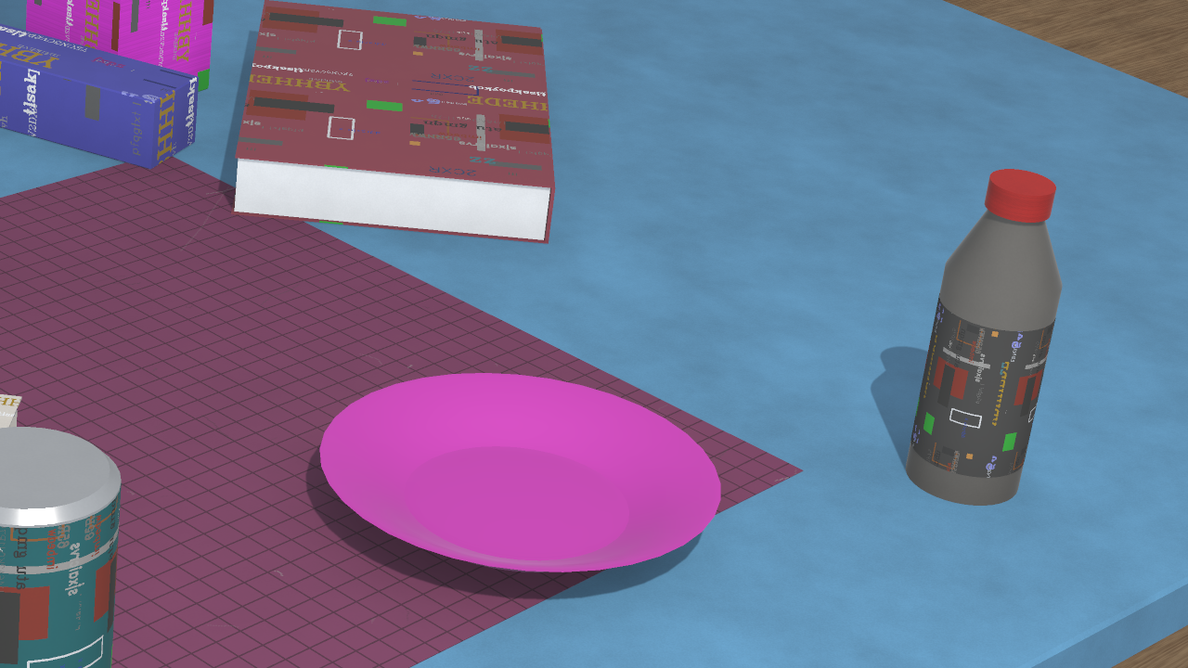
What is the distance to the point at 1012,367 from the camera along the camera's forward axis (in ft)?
4.037

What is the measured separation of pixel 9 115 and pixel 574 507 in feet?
1.585

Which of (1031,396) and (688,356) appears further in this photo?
(688,356)

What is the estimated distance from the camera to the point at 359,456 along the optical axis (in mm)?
1200

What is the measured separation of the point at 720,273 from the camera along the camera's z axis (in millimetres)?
1461

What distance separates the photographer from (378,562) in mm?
1150

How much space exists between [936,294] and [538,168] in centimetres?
22.6

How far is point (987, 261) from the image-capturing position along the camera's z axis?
1.218 m

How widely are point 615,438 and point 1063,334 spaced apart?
31.2 centimetres

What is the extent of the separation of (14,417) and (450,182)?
33.9 cm

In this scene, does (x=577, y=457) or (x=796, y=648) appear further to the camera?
(x=577, y=457)

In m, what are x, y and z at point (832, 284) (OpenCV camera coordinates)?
(0.128, -0.027, 1.466)

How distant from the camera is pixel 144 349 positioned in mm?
1299

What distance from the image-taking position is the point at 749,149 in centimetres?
162.7

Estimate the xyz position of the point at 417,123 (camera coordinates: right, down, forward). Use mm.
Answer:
(-98, -116, 1509)

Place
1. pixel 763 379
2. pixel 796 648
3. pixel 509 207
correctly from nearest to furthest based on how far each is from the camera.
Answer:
pixel 796 648, pixel 763 379, pixel 509 207

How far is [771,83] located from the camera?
5.689 ft
